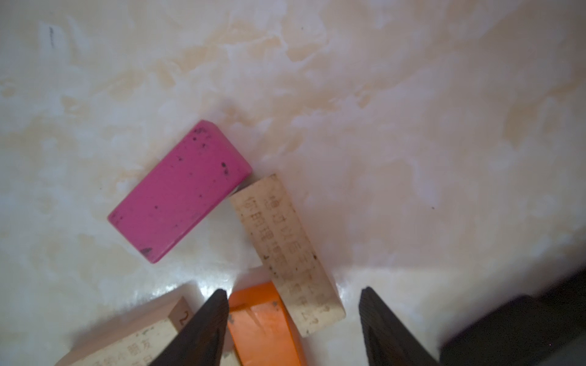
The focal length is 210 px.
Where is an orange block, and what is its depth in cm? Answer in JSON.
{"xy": [263, 331], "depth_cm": 10.2}
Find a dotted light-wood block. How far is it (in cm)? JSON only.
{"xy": [263, 205], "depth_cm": 9.1}
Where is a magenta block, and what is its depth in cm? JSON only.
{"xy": [200, 172], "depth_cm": 8.8}
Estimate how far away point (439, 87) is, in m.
0.10
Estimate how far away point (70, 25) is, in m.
0.09
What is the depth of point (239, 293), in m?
0.11
